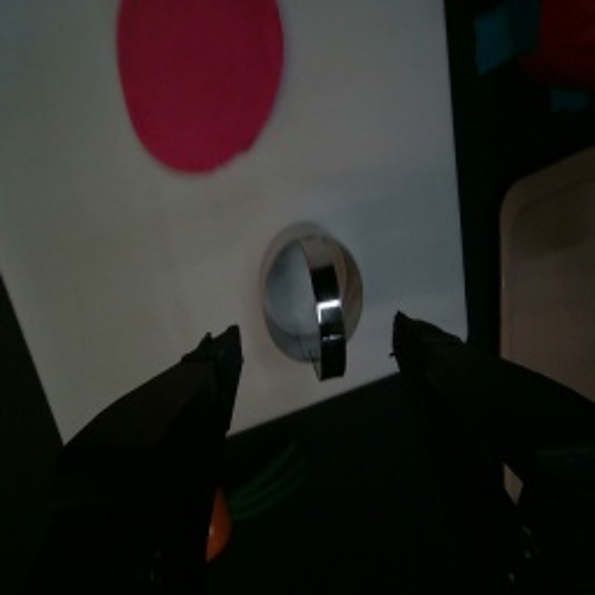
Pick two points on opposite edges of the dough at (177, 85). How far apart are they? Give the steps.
True span ≈ 8.5 cm
Endpoints: (122, 85), (277, 85)
Span in pixels = 277 − 122 = 155 px
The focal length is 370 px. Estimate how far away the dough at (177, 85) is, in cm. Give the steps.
Distance from the camera = focal length × true span / span in pixels = 370 × 8.5 / 155 = 20.3 cm
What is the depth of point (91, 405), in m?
0.228
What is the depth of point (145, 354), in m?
0.228
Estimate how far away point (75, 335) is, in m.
0.218
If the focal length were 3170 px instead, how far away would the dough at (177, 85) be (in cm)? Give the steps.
Distance from the camera = focal length × true span / span in pixels = 3170 × 8.5 / 155 = 173.8 cm
